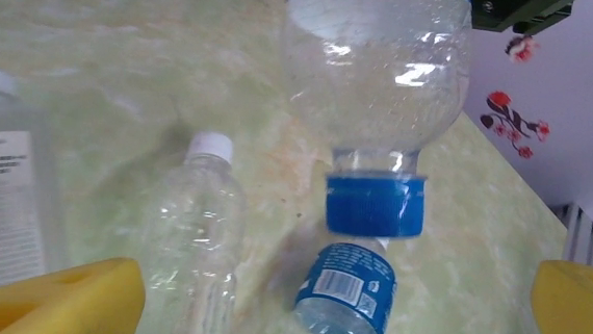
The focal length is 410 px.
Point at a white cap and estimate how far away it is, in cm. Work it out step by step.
Position in the image: (208, 143)
Opposite edges: (190, 144), (232, 148)
Span in pixels = sqrt((232 - 190)^2 + (148 - 144)^2) = 42 px
Physical span: about 2.8 cm
Distance = focal length * physical span / span in pixels = 410 * 2.8 / 42 = 27.3 cm
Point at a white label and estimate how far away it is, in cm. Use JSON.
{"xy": [21, 251], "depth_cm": 18.4}
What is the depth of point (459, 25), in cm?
11.9
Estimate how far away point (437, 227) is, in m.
0.428
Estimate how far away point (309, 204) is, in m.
0.356
